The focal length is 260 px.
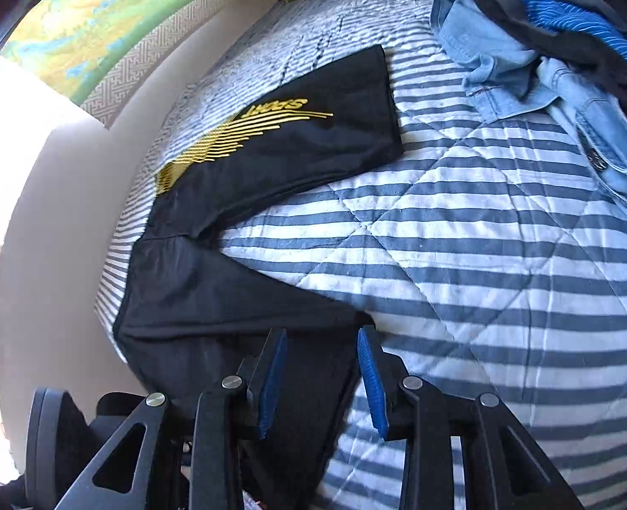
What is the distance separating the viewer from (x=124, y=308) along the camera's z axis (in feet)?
1.23

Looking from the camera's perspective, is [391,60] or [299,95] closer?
[391,60]

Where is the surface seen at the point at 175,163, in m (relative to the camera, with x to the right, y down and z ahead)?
(-0.275, -0.183, 0.439)

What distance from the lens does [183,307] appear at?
0.25 metres

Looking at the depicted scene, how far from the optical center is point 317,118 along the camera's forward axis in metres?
0.24

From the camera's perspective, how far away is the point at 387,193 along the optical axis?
7.02 inches

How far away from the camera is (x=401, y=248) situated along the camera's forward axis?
158mm

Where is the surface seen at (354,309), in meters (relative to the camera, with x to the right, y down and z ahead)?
(0.025, 0.034, 0.157)

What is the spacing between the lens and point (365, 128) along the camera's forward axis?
201 mm

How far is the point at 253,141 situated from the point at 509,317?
32.1cm

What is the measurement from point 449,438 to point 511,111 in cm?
21.0

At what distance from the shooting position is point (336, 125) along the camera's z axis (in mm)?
224

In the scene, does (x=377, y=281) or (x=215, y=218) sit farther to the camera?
(x=215, y=218)

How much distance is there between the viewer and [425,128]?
177 mm

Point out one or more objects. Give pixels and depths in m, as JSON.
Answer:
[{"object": "striped bed", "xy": [488, 268], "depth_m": 0.122}]

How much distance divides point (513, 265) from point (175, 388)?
0.32 metres

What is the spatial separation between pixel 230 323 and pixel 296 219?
10.5 cm

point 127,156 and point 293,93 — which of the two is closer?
point 293,93
